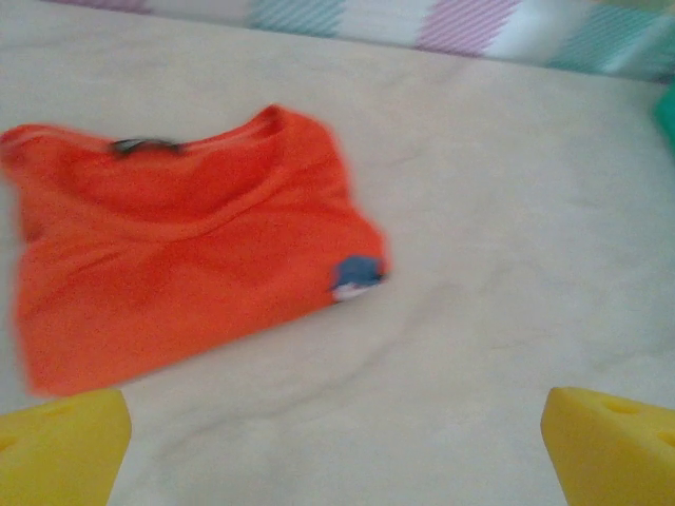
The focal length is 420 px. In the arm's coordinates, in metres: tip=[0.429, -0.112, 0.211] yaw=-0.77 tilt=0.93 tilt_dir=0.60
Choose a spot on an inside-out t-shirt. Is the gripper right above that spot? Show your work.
Inside-out t-shirt: pixel (179, 264)
Where the gripper would land: (255, 437)
Error right in the picture ≈ -0.058 m
Error up in the picture ≈ 0.101 m
Picture right, in the arm's axes = (cos(yaw), sin(yaw)) = (cos(-0.77), sin(-0.77)) = (0.718, -0.696)
Picture up, in the arm's axes = (-sin(yaw), cos(yaw)) = (0.696, 0.718)
Move = error right × picture right + error up × picture up = -0.058 × (0.718, -0.696) + 0.101 × (0.696, 0.718) = (0.029, 0.113) m
New position = tip + move = (0.429, -0.112) + (0.029, 0.113) = (0.458, 0.001) m
Length of the move = √(0.029² + 0.113²) = 0.117 m
Lined up (within 0.02 m)? 0.117 ≥ 0.02, so no
